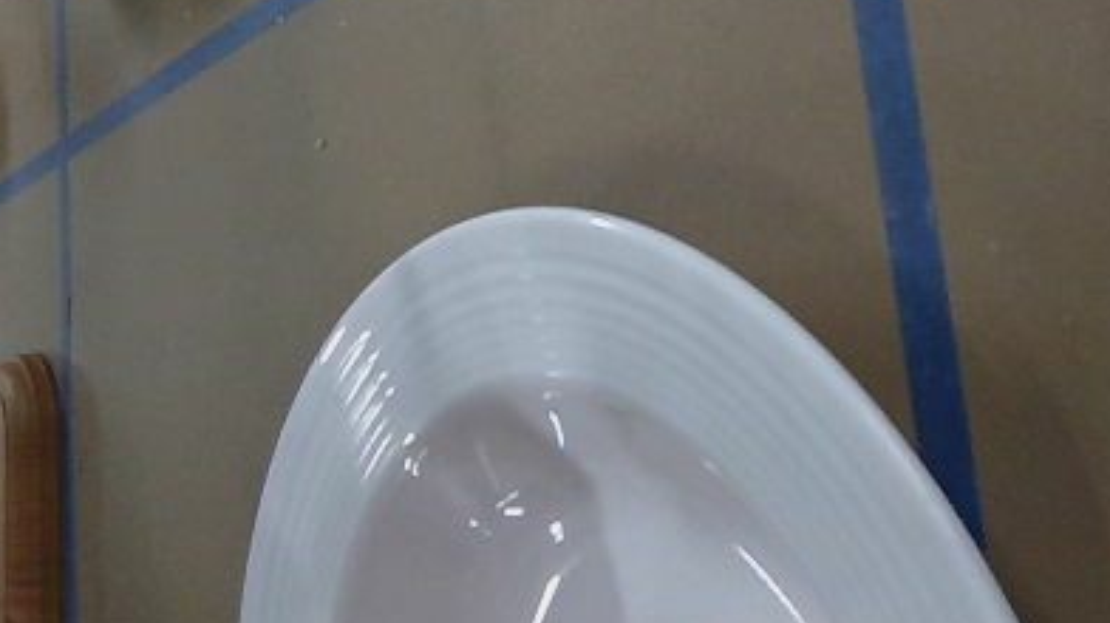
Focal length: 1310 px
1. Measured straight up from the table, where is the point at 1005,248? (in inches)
0in
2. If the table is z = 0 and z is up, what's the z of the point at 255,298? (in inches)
0in
